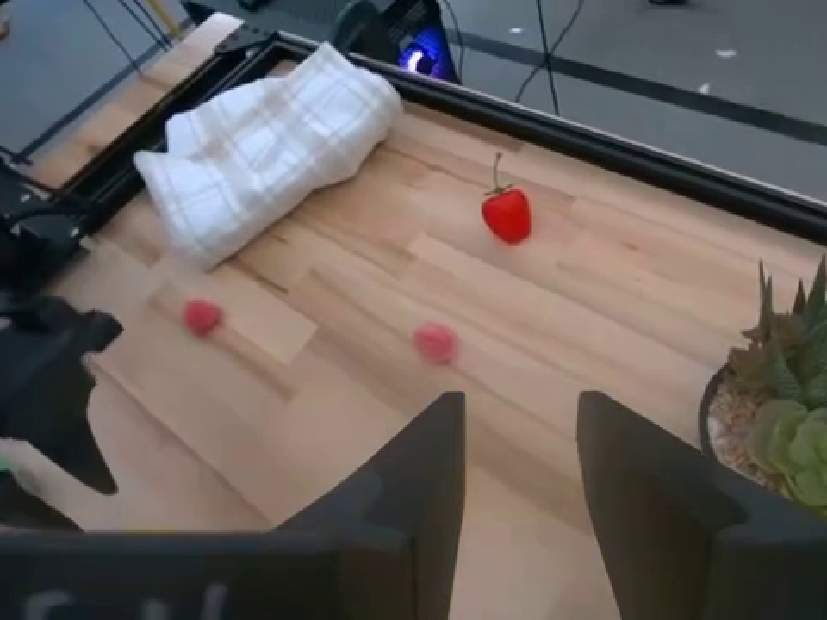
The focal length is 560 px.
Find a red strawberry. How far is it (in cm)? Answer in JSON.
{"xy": [505, 209], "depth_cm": 45.1}
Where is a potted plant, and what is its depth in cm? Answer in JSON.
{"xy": [812, 398], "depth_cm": 28.5}
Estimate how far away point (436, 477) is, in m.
0.069
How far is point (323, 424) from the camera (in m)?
0.421
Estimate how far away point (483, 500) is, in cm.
36.9
